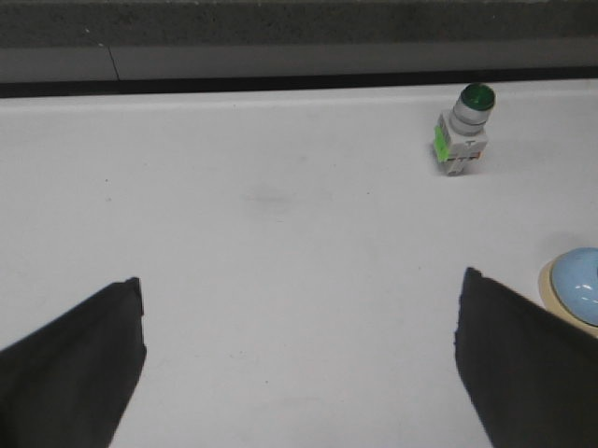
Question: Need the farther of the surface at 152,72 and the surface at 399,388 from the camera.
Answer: The surface at 152,72

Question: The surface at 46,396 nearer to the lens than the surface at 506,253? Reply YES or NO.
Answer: YES

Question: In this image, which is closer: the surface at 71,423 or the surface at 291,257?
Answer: The surface at 71,423

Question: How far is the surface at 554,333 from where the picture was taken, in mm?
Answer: 76 mm

